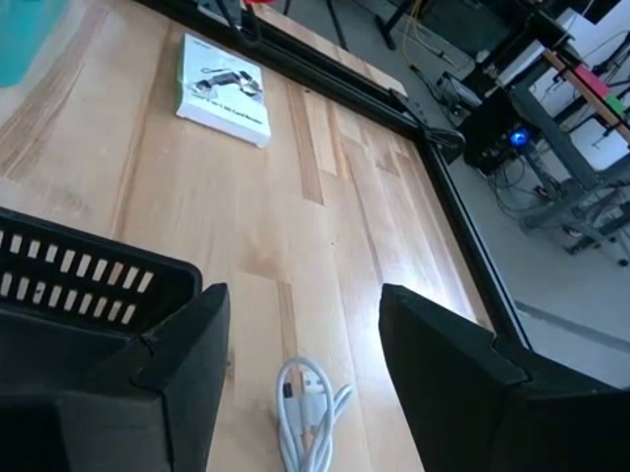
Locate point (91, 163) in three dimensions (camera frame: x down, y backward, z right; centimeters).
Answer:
(-4.7, -26.1, -14.4)

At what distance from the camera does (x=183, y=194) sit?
0.292 metres

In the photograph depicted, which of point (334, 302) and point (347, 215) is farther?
point (347, 215)

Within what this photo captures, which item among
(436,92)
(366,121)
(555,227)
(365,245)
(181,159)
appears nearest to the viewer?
(181,159)

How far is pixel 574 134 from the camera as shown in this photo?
3.454 m

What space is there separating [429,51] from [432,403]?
15.987ft

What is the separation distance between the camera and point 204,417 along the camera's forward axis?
7.9 centimetres

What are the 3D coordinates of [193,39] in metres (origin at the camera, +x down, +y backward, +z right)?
(-0.189, -0.399, -0.117)

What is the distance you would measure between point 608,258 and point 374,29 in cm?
278.2

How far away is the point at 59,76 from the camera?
11.40 inches

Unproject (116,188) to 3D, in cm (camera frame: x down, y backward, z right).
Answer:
(-3.1, -26.1, -12.7)

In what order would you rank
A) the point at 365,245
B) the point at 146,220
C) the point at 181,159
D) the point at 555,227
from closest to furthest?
the point at 146,220
the point at 181,159
the point at 365,245
the point at 555,227

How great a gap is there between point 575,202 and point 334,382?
333.4 cm

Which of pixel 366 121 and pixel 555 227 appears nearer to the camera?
pixel 366 121

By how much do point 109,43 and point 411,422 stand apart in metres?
0.380

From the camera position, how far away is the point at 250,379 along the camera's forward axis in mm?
238

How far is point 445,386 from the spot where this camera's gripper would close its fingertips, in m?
0.040

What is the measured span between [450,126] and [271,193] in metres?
3.437

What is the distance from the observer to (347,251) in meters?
0.364

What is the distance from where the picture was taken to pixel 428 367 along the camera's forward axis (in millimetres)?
84

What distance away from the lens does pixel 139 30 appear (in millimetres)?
383

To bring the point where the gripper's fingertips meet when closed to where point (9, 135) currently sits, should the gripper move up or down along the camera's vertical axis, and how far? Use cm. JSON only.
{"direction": "up", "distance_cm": 7.8}

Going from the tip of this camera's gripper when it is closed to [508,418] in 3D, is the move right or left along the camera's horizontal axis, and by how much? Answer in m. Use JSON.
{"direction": "right", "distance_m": 0.028}

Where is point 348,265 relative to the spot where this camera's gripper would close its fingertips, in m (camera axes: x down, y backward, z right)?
(0.006, -0.244, 0.027)

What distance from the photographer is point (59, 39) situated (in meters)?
0.311

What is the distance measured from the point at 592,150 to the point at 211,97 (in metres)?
3.494

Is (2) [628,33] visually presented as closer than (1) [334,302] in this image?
No
